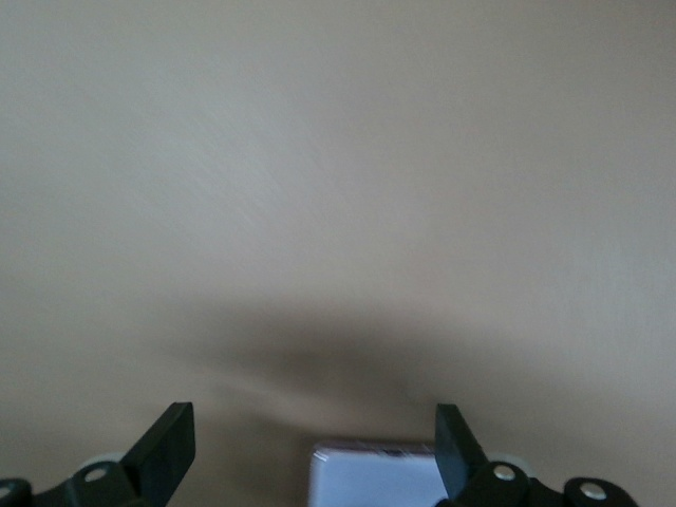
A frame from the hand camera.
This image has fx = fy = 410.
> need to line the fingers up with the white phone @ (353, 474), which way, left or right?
Right, I think.
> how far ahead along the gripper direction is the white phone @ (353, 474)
It's 2.2 centimeters.
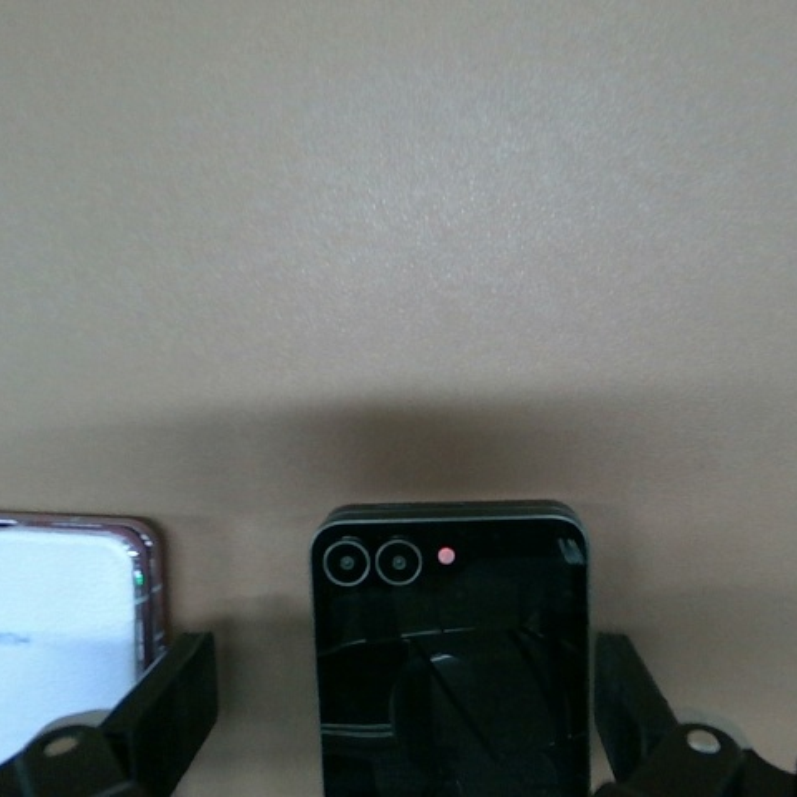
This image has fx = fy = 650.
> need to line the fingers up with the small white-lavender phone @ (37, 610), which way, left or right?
Left, I think.
